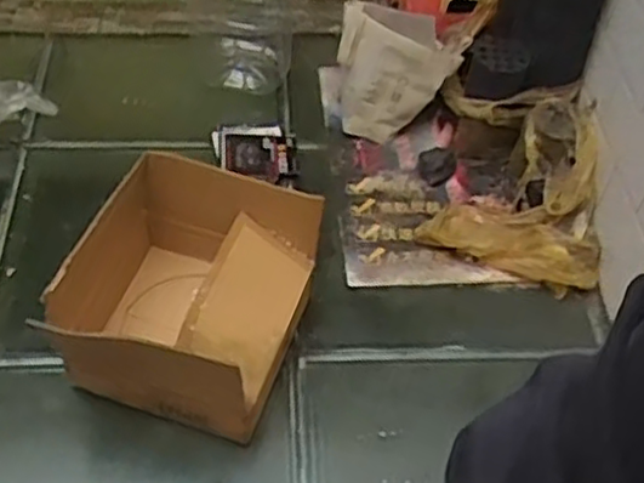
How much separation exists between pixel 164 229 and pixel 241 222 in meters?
0.205

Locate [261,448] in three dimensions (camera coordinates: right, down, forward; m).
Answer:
(-0.122, 0.414, 1.662)

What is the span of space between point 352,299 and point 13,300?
0.775 m

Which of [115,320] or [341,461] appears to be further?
[115,320]

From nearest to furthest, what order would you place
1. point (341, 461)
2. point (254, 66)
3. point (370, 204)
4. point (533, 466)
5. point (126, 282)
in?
point (533, 466) → point (341, 461) → point (126, 282) → point (370, 204) → point (254, 66)

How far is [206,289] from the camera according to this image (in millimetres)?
1589

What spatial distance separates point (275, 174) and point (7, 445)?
3.140 ft

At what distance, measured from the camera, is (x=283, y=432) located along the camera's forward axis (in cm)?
168.7

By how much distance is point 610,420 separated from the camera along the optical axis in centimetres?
27.1

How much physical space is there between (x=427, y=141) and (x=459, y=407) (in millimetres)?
826

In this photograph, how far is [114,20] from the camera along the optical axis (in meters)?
2.724

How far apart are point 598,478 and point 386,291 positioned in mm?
1714

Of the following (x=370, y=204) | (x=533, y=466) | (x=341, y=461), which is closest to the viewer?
(x=533, y=466)

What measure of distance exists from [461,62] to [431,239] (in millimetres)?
513

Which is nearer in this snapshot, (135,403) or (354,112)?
(135,403)

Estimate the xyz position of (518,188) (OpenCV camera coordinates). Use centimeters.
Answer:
(50.7, -13.6, 216.6)

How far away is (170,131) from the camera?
2550 mm

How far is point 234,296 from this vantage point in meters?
1.616

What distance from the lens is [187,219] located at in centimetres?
187.0

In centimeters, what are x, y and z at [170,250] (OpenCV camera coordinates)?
(-34.9, 2.1, 190.4)

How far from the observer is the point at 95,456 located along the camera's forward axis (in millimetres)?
1632

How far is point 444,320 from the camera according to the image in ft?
6.397

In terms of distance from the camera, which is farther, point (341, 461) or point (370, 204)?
point (370, 204)
